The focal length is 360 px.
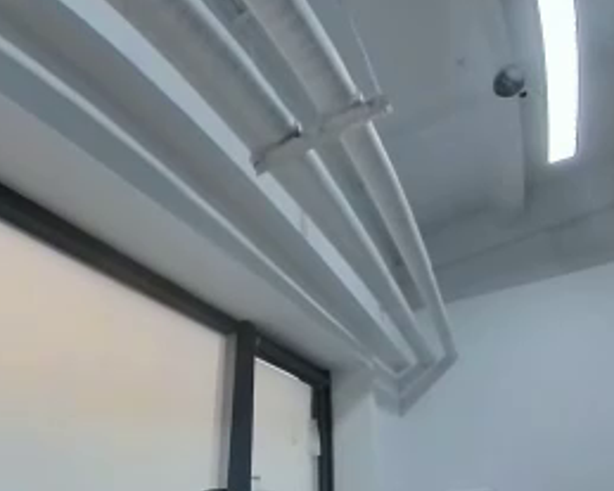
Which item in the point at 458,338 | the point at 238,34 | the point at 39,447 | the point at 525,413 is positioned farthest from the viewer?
the point at 458,338

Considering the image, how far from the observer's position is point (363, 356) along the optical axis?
2.071m

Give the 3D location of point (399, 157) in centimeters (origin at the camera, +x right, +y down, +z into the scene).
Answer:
(70.4, -66.7, 277.6)

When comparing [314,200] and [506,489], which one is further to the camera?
[506,489]

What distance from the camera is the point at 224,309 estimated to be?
1.443 meters

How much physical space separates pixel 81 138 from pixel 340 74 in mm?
633

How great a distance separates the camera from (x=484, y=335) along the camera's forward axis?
283.7cm

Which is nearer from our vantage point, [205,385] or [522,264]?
[205,385]

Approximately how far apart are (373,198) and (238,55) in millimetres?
649

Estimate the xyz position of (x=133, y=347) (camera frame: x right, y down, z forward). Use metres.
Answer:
(-0.575, 0.334, 1.068)

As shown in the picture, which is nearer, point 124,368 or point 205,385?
point 124,368

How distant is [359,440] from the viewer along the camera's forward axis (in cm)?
197.1

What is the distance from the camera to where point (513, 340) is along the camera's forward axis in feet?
8.886

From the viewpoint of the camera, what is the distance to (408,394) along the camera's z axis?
2.844 m

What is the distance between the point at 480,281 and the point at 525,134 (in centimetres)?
124.1

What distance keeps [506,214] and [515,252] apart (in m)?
0.376

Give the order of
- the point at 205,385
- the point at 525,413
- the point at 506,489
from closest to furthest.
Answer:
the point at 205,385 → the point at 506,489 → the point at 525,413

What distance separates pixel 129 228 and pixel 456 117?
2354 millimetres

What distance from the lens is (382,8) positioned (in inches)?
74.76

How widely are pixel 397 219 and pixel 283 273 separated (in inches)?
19.06

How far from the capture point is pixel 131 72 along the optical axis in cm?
81.3

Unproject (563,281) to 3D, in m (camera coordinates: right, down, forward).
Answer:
(2.099, 0.217, 2.733)

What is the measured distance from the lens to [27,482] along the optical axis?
0.595 m
